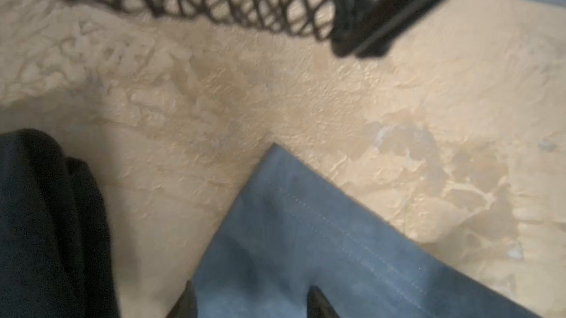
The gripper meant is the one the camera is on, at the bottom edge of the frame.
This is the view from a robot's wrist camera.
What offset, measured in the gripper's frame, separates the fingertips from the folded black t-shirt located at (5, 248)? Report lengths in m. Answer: About 0.083 m to the left, 0.023 m up and 0.002 m forward.
